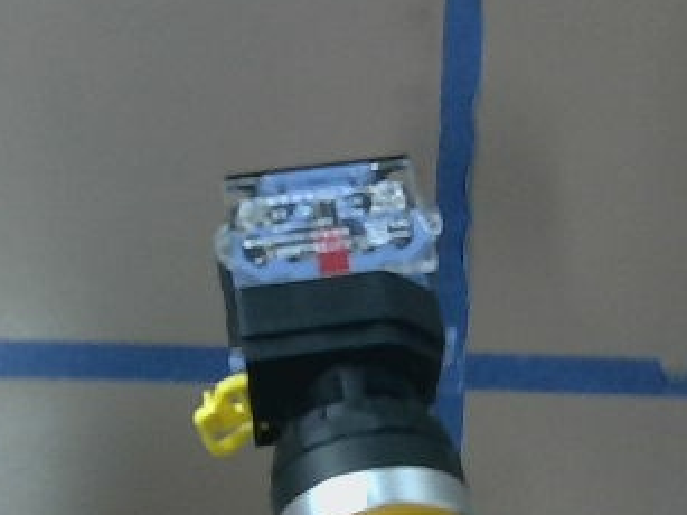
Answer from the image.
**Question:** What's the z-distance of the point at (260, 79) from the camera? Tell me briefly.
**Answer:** I'd say 28.7cm.

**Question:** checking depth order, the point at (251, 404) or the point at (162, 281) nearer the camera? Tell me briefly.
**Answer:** Pretty sure it's the point at (251, 404).

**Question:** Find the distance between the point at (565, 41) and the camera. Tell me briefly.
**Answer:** 28.6cm or so.

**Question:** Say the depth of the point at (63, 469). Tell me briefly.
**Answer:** Somewhere near 27.3cm.

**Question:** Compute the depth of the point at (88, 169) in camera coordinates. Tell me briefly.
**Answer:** Maybe 28.4cm.

